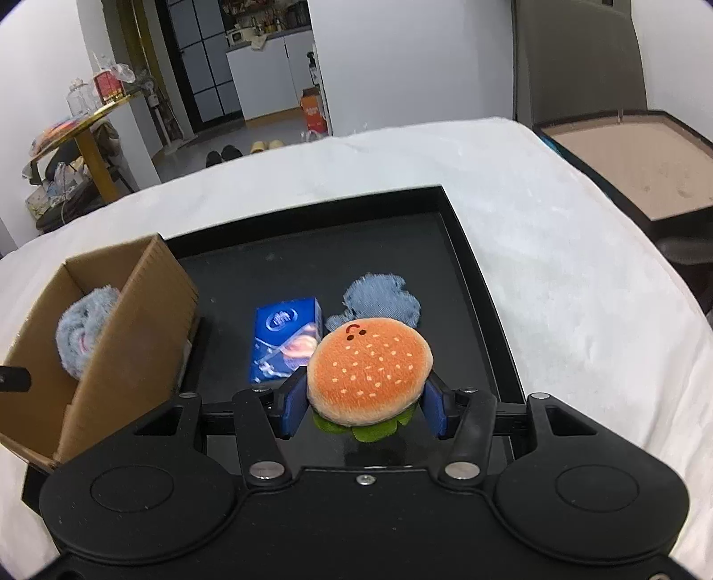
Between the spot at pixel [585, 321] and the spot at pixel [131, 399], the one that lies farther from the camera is the spot at pixel [585, 321].
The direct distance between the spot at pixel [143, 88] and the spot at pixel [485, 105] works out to 283.4 cm.
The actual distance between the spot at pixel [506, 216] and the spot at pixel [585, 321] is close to 15.8 cm.
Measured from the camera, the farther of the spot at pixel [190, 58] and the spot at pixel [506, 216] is the spot at pixel [190, 58].
